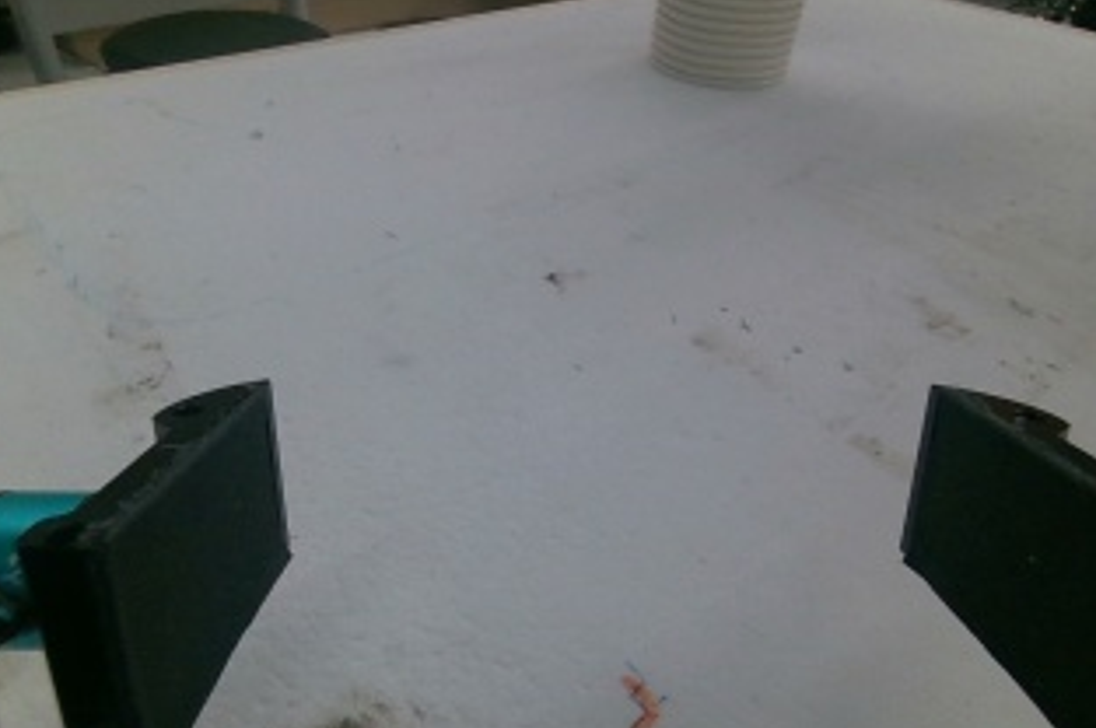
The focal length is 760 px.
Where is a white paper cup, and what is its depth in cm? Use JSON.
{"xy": [723, 33], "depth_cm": 36.2}
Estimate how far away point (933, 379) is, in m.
0.21
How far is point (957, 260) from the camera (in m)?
0.26
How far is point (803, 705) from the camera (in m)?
0.13
